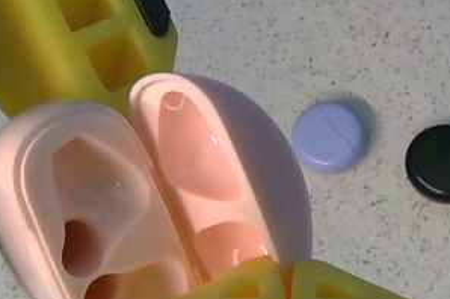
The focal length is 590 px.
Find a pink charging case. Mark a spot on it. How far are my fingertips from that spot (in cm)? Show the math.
Where the fingertips would meet: at (290, 293), depth ≈ 9.3 cm
Pink charging case: at (117, 215), depth ≈ 9.2 cm
Forward = object depth − fingertip depth = 9.2 − 9.3 = -0.1 cm
Right of the fingertips ≈ -2.7 cm
Down from the fingertips ≈ -1.3 cm
Straight-line distance = √(forward² + right² + down²) = √((-0.1)² + (-2.7)² + (-1.3)²) = 3.0 cm
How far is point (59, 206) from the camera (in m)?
0.09
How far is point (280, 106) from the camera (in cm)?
42.2
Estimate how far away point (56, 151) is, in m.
0.09
